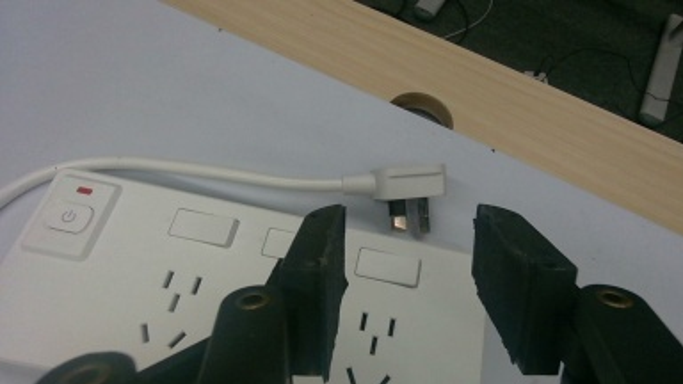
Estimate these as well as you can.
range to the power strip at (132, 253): 17 cm
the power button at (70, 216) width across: 2 cm
